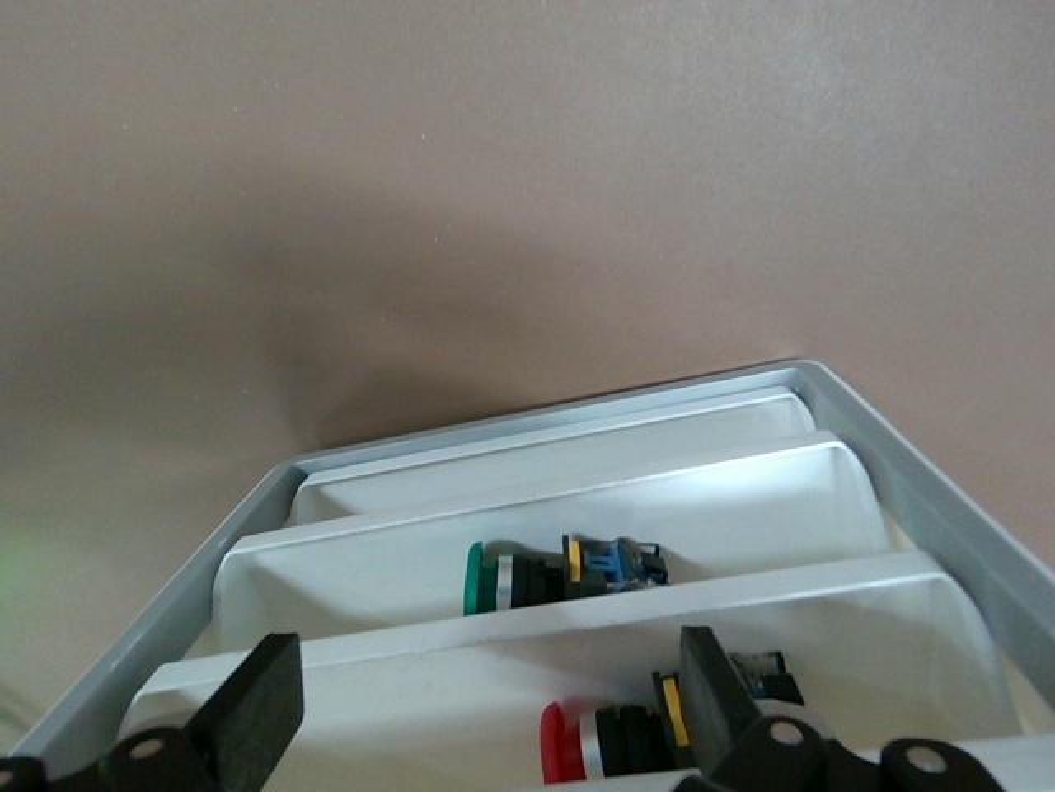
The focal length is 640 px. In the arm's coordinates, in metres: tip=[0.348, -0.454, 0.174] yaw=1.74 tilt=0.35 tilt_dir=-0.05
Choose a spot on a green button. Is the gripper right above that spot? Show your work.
Green button: at (488, 579)
Spot straight below the gripper: (537, 381)
Gap right in the image ~ -0.012 m
Gap up in the image ~ -0.036 m
Image right, in the arm's axes = (cos(yaw), sin(yaw)) = (cos(1.74), sin(1.74)) = (-0.168, 0.986)
Image up, in the arm's axes = (-sin(yaw), cos(yaw)) = (-0.986, -0.168)
Move = gap right * image right + gap up * image up = -0.012 * (-0.168, 0.986) + (-0.036) * (-0.986, -0.168) = (0.038, -0.006) m
Target = tip + move = (0.348, -0.454) + (0.038, -0.006) = (0.386, -0.460) m
Length of the move = sqrt(0.038**2 + (-0.006)**2) = 0.038 m
Lined up (within 0.02 m)? 0.038 >= 0.02, so no
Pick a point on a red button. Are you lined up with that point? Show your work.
Red button: at (569, 744)
Spot straight below the gripper: (537, 381)
Gap right in the image ~ 0.019 m
Gap up in the image ~ -0.041 m
Image right, in the arm's axes = (cos(yaw), sin(yaw)) = (cos(1.74), sin(1.74)) = (-0.168, 0.986)
Image up, in the arm's axes = (-sin(yaw), cos(yaw)) = (-0.986, -0.168)
Move = gap right * image right + gap up * image up = 0.019 * (-0.168, 0.986) + (-0.041) * (-0.986, -0.168) = (0.037, 0.026) m
Target = tip + move = (0.348, -0.454) + (0.037, 0.026) = (0.385, -0.428) m
Length of the move = sqrt(0.037**2 + 0.026**2) = 0.045 m
Lined up (within 0.02 m)? 0.045 >= 0.02, so no
